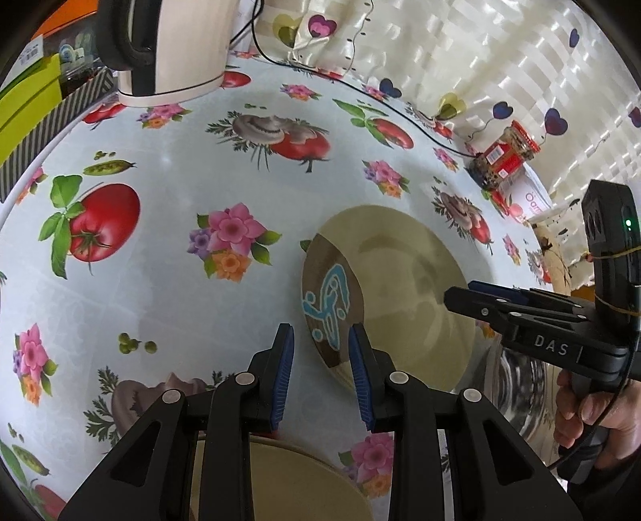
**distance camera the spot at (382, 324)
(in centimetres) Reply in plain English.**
Roughly 15.5 centimeters.

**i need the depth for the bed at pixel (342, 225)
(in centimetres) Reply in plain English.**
This photo doesn't show any bed.

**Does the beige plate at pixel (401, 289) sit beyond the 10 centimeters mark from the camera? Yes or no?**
Yes

